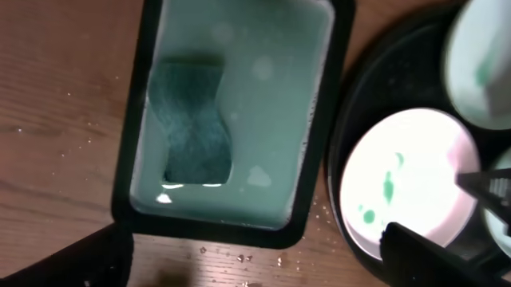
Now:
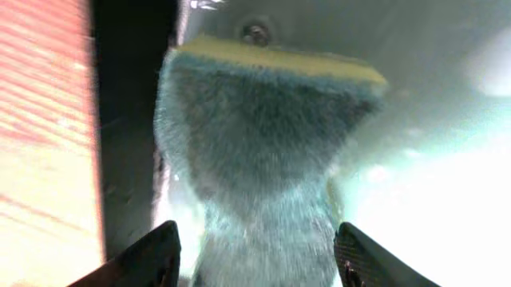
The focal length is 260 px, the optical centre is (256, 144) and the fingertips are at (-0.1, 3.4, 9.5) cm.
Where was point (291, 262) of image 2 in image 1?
[210, 148]
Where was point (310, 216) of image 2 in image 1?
[215, 126]
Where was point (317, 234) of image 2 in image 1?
[218, 135]
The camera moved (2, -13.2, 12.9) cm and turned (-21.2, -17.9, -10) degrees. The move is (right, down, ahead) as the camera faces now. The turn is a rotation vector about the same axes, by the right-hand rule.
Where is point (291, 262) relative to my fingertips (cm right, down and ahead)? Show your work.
In image 1: (210, 148)
Lens distortion: small
Without the rotation = (210, 148) rotated by (21.2, 17.9, 10) degrees = (301, 46)
Parallax in y = 46 − 262 = -216 px
Pixels from centre = 46 − 144 = -98 px
Depth = (focal length × move down − pixels from centre × move ahead) / parallax = (260 × (-13.2) − (-98) × 12.9) / (-216) = (-3432 − (-1264.2)) / (-216) = -2167.8 / (-216) = 10.0 cm
Right of the camera = (x − centre x) × depth / focal length = (291 − 256) × 10.0 / 260 = 1.3 cm
Down from the camera = (y − centre y) × depth / focal length = (262 − 144) × 10.0 / 260 = 4.5 cm
From the fingertips = (right, down, depth) − fingertips = (1.3, 4.5, 10.0) − (-0.1, 3.4, 9.5) = (1.4, 1.1, 0.5) cm
Is that point where the fingertips would close? maybe
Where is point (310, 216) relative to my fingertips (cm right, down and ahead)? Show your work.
In image 1: (215, 126)
Lens distortion: small
Without the rotation = (215, 126) rotated by (21.2, 17.9, 10) degrees = (311, 21)
Parallax in y = 21 − 216 = -195 px
Pixels from centre = 21 − 144 = -123 px
Depth = (focal length × move down − pixels from centre × move ahead) / parallax = (260 × (-13.2) − (-123) × 12.9) / (-195) = (-3432 − (-1586.7)) / (-195) = -1845.3 / (-195) = 9.5 cm
Right of the camera = (x − centre x) × depth / focal length = (310 − 256) × 9.5 / 260 = 2.0 cm
Down from the camera = (y − centre y) × depth / focal length = (216 − 144) × 9.5 / 260 = 2.6 cm
From the fingertips = (right, down, depth) − fingertips = (2.0, 2.6, 9.5) − (-0.1, 3.4, 9.5) = (2.1, -0.8, 0.0) cm
Is that point where the fingertips would close? maybe
